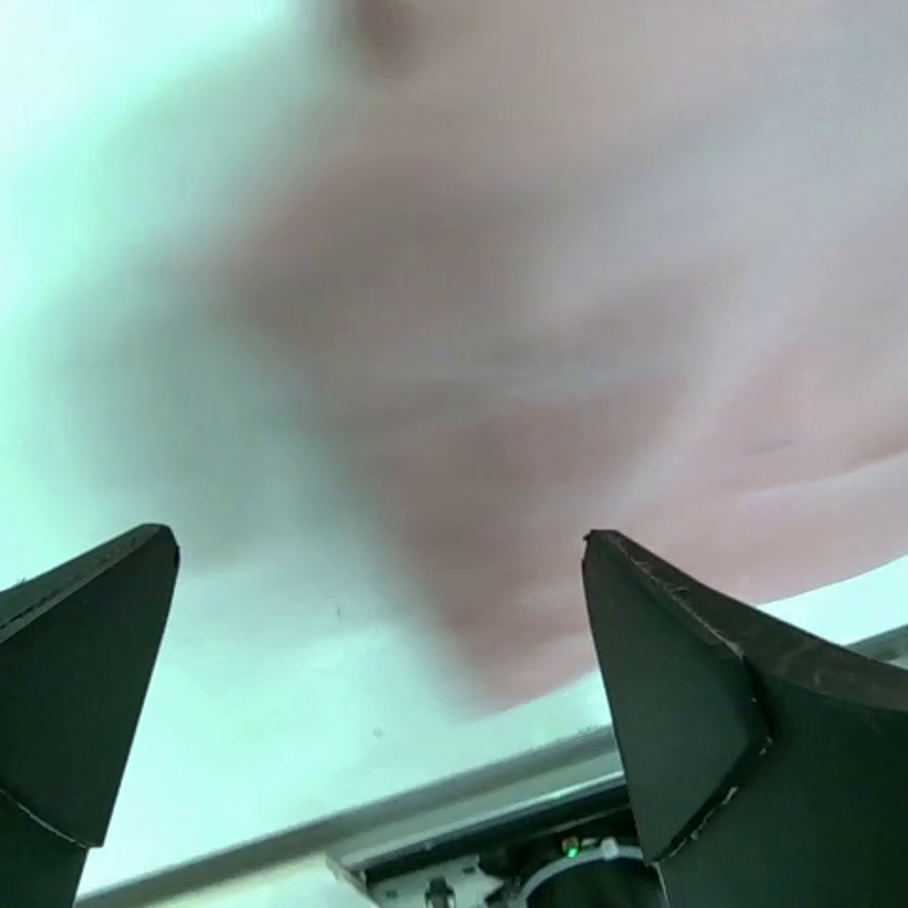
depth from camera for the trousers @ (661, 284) 177 millimetres.
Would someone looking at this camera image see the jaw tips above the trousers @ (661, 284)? No.
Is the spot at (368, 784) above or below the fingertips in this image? Below.
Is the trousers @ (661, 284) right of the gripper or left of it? Right.
